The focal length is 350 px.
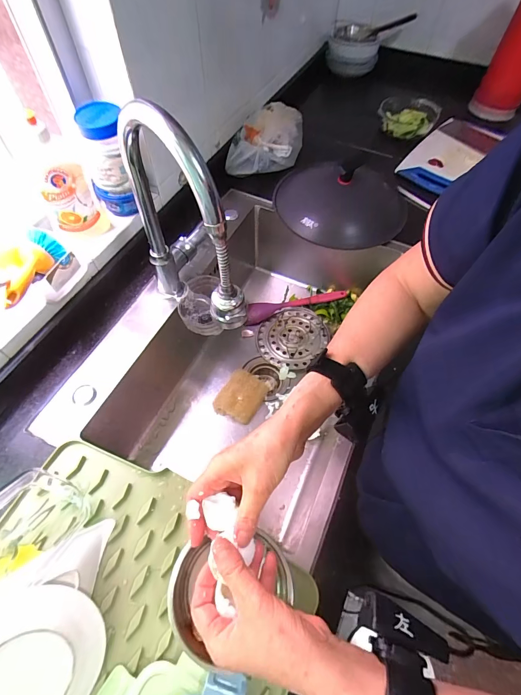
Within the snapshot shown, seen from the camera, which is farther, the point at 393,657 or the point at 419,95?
the point at 419,95

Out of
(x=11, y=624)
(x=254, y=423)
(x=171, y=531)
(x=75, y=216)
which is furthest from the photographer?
(x=254, y=423)

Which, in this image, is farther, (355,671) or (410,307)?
(410,307)

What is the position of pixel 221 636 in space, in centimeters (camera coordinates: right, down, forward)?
(-3.3, 24.4, 29.4)

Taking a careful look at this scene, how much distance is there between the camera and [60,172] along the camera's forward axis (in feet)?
1.657

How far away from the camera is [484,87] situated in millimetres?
893

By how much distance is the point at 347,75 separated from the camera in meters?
1.011

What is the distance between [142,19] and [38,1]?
22.8 cm

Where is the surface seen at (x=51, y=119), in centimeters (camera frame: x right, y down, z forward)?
(-39.1, -42.8, 65.1)

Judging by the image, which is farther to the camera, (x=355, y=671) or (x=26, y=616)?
(x=26, y=616)

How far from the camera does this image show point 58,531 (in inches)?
17.07

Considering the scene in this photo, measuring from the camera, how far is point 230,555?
1.034ft

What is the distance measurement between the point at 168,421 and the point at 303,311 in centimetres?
40.6

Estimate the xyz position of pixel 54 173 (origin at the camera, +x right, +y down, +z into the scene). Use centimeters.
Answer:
(-29.8, -25.1, 50.2)

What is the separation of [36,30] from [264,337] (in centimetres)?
63.8

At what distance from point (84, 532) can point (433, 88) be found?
4.123 ft

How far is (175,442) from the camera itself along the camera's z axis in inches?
27.89

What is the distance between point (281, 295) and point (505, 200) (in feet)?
2.247

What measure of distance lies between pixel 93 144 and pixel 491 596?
2.340 feet

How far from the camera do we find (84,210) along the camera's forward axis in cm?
56.6

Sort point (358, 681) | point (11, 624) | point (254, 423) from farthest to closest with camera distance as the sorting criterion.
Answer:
point (254, 423)
point (11, 624)
point (358, 681)

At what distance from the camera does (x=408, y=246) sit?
2.380 feet

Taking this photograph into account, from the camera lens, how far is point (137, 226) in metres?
0.630
